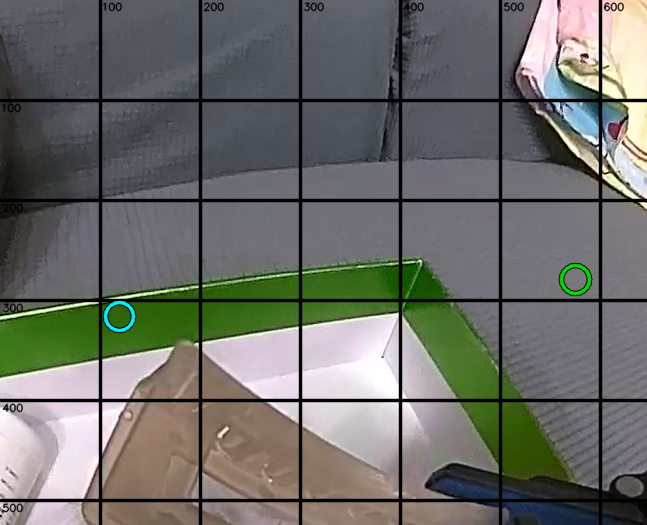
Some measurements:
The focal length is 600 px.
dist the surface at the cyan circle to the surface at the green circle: 14 inches.
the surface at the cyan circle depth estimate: 9 inches.
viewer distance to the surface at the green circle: 17 inches.
